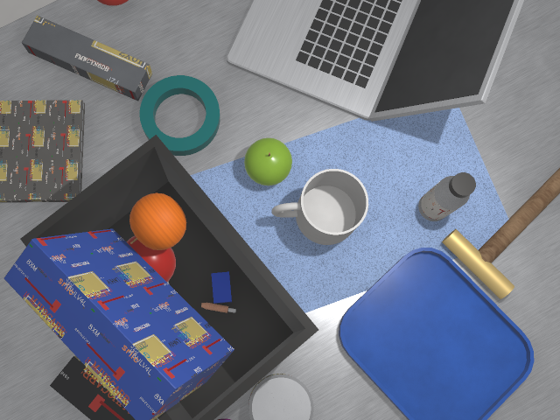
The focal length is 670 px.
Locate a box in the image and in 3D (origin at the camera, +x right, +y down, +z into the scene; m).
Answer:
[119, 318], at (-0.163, 0.111, 0.677)

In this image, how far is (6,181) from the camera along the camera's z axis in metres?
0.938

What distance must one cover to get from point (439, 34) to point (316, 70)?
0.180 meters

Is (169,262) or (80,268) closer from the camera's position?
(80,268)

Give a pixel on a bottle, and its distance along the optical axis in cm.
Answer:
(446, 196), 87.4 cm

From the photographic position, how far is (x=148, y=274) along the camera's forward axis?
80.5cm

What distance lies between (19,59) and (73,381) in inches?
18.92

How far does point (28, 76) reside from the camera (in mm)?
986

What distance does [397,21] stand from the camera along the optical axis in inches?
40.39

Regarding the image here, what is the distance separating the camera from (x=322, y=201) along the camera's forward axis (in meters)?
0.969

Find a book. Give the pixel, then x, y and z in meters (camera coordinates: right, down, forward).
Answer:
(4, 151), at (-0.394, -0.083, 0.947)

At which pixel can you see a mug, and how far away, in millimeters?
(328, 206), 968 millimeters

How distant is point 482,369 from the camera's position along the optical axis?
935 millimetres

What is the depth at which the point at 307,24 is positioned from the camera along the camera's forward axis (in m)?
1.016

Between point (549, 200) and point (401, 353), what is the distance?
30.0 cm

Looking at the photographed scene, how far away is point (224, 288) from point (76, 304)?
0.924ft

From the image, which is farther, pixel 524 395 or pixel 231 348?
pixel 524 395

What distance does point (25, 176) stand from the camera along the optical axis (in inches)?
37.07

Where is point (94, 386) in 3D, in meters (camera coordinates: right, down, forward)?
(-0.242, 0.230, 0.865)

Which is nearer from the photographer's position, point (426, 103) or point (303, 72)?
point (426, 103)

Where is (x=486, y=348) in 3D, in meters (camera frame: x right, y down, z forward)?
(0.284, 0.191, 0.941)
